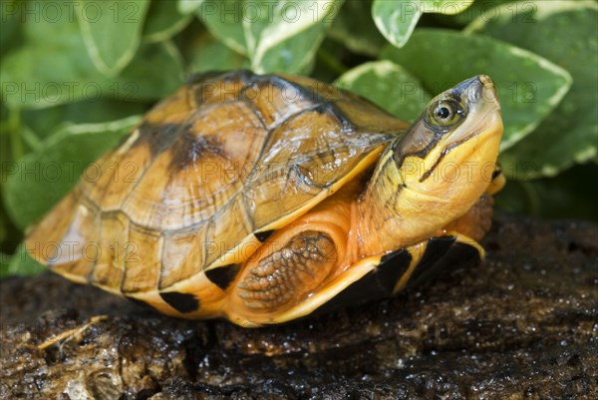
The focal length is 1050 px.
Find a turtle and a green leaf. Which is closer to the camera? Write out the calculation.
Turtle: at (277, 198), depth ≈ 26.2 cm
Green leaf: at (494, 61), depth ≈ 33.6 cm
Comparison: 26.2 < 33.6
Closer to the camera: turtle
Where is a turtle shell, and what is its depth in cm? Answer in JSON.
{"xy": [209, 185], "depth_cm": 27.6}
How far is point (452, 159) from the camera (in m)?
0.246
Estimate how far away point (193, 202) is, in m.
0.277
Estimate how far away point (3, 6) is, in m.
0.410
